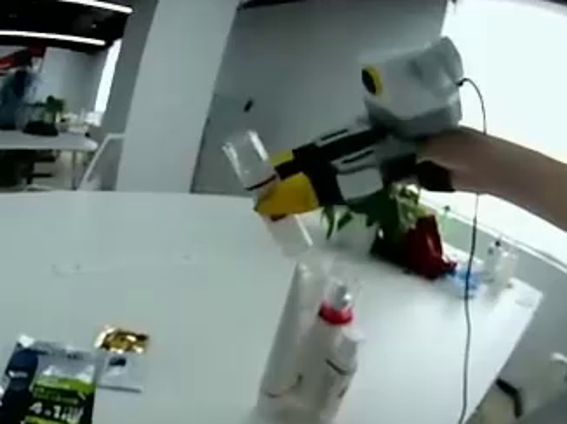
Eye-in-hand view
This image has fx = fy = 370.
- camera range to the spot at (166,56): 270.8 centimeters.
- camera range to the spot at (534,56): 195.2 centimeters.
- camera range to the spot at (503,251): 140.2 centimeters.
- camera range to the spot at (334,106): 302.8 centimeters.
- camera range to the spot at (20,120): 276.7 centimeters.
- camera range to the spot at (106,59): 514.6 centimeters.
